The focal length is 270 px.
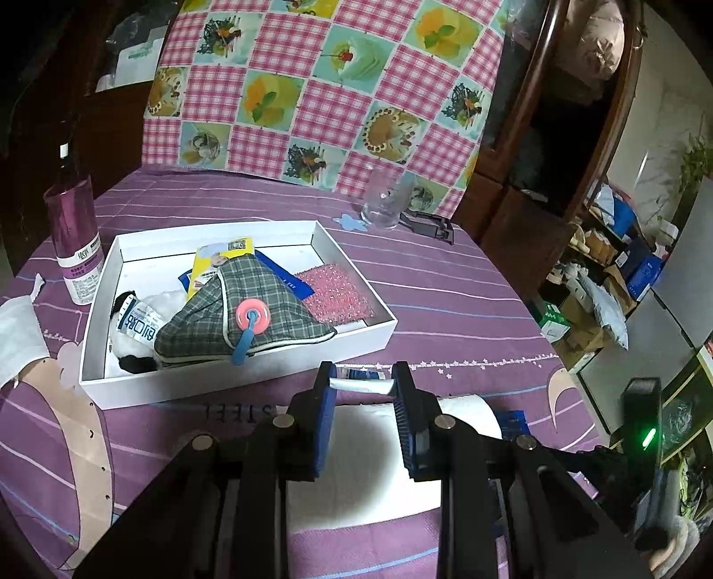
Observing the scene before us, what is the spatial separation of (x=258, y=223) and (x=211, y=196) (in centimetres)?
20.8

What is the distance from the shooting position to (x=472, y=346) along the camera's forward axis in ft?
1.03

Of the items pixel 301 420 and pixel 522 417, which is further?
pixel 522 417

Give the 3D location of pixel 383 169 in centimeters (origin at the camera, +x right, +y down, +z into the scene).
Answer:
(4.6, -27.8, 53.9)

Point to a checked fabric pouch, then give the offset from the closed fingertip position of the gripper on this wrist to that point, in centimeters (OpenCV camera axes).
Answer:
(202, 320), offset (-10.9, -2.0, 3.2)

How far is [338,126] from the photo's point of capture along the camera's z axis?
45.5 cm

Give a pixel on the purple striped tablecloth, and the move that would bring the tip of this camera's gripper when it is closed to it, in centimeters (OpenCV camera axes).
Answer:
(446, 303), offset (11.6, -2.8, 23.6)

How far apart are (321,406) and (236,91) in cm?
57.1

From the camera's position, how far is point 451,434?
0.231 ft

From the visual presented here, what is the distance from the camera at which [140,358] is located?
0.15 meters

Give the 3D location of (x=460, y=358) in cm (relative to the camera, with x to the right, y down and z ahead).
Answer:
(11.1, 6.8, 29.1)

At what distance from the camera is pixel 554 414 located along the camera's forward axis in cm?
25.6

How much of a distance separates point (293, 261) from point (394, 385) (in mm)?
266

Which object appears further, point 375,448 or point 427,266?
point 427,266

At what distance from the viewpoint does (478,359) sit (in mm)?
298

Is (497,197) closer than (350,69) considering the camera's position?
No

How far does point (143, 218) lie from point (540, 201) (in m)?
0.91

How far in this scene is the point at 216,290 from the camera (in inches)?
6.91

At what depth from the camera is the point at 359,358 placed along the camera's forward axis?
25.2 cm
